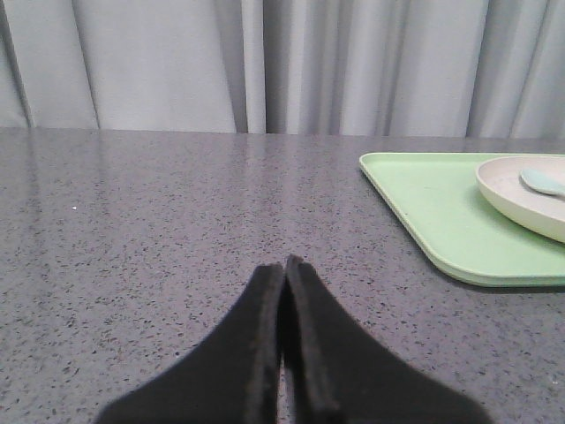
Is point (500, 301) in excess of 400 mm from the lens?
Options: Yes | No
No

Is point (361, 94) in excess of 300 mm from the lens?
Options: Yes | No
Yes

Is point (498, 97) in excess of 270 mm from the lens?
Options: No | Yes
Yes

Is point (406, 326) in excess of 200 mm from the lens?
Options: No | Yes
Yes

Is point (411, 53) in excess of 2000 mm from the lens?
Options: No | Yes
No

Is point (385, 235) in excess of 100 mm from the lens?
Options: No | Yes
Yes

